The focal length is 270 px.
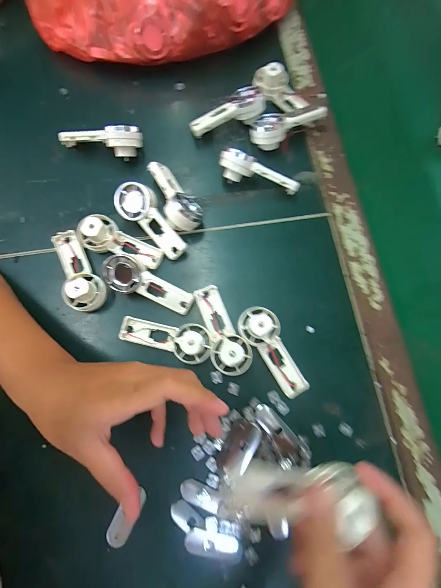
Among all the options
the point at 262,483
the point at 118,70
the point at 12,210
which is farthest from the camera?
the point at 118,70

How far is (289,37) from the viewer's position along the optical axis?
38.6 cm

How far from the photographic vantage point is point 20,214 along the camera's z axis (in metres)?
0.31

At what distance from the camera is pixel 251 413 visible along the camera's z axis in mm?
267

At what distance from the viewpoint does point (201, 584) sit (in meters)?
0.24

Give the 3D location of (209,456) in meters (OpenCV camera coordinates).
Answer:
(-0.011, 0.156, 0.256)

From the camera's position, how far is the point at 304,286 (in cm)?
30.1

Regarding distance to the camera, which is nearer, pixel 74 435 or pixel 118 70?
pixel 74 435

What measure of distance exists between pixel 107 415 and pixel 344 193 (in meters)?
0.34

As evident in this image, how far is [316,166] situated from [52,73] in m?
0.38

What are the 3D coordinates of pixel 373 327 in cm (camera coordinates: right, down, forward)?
(16.6, 3.7, 29.1)

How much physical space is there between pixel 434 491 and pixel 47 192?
1.705ft

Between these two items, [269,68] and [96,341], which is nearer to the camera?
[96,341]

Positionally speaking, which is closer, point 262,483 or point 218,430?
point 262,483

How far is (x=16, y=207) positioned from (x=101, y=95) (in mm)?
189

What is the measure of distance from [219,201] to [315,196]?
0.12 meters

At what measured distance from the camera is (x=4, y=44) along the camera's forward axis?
384 mm

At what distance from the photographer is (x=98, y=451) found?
0.18 metres

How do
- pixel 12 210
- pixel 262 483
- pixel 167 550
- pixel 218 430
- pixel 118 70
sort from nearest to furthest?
pixel 262 483
pixel 218 430
pixel 167 550
pixel 12 210
pixel 118 70

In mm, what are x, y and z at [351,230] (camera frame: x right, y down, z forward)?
(155, -75, 316)

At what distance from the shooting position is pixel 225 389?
0.889 ft

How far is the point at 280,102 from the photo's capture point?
0.35m

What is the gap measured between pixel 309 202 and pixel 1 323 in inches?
13.71
